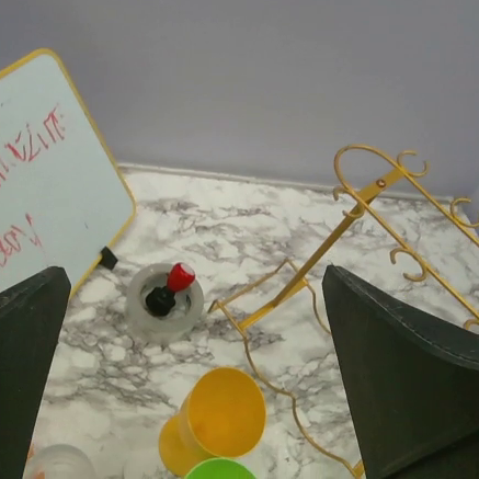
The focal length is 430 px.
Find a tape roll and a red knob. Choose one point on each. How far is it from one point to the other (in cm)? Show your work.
Tape roll: at (163, 330), depth ≈ 58.4 cm
Red knob: at (181, 276), depth ≈ 59.8 cm
Difference in the image plane ≈ 7.5 cm
Depth difference = 59.8 - 58.4 = 1.4 cm
Straight-line distance = √(difference in the image plane² + depth difference²) = √(7.5² + 1.4²) = 7.6 cm
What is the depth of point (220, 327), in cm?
65.3
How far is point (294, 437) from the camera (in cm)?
58.4
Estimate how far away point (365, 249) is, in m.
0.847
